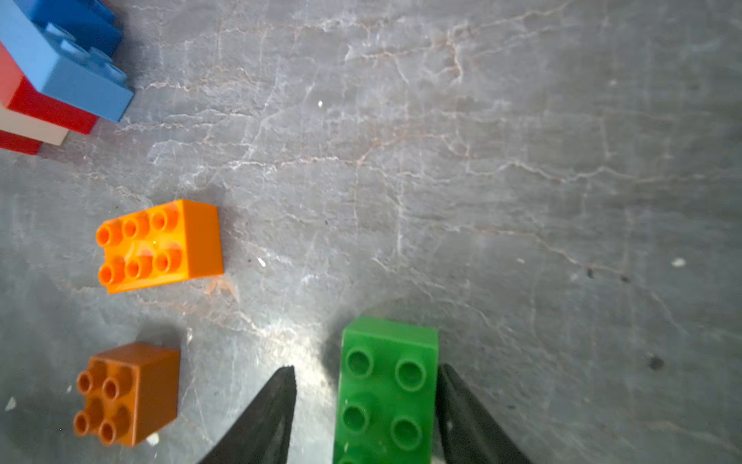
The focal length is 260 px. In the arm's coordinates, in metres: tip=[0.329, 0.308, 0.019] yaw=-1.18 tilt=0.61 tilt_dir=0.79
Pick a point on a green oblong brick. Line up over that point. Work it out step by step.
Green oblong brick: pixel (387, 385)
Where the gripper would land: (365, 379)
Error right in the image ≈ 0.010 m
Error up in the image ≈ 0.004 m
Image right, in the arm's axes = (cos(yaw), sin(yaw)) = (cos(-1.18), sin(-1.18)) = (0.381, -0.925)
Image up, in the arm's axes = (-sin(yaw), cos(yaw)) = (0.925, 0.381)
Move = error right × image right + error up × image up = 0.010 × (0.381, -0.925) + 0.004 × (0.925, 0.381) = (0.008, -0.008) m
Goal = tip + move = (0.329, 0.308) + (0.008, -0.008) = (0.337, 0.300) m
Distance to move = √(0.008² + (-0.008)²) = 0.011 m
Lined up before moving (within 0.02 m)? 0.011 < 0.02, so yes
